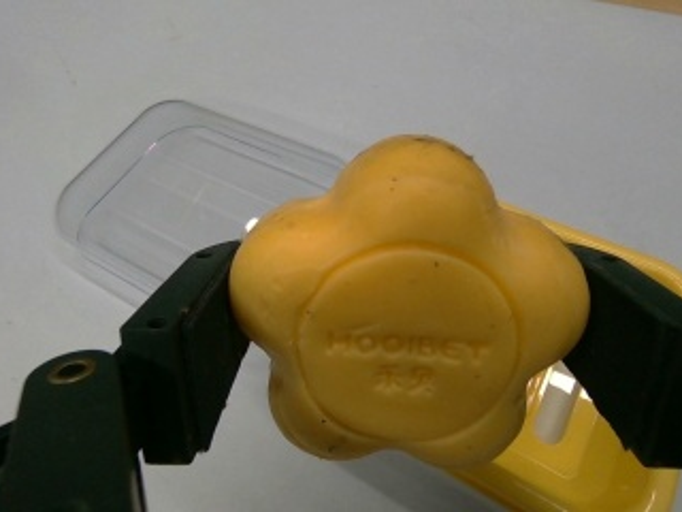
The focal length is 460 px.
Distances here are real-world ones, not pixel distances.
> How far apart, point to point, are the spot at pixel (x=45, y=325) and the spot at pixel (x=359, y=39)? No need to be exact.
23 cm
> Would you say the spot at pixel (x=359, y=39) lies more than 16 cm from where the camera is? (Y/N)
Y
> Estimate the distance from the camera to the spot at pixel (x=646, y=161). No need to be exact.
21 cm
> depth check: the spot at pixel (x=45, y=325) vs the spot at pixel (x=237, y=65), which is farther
The spot at pixel (x=237, y=65)
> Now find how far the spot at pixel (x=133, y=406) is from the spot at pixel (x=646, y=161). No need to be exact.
24 cm
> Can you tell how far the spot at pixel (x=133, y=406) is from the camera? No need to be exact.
7 cm
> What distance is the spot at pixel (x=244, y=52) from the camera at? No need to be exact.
30 cm
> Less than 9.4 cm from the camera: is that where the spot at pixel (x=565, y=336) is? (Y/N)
Y
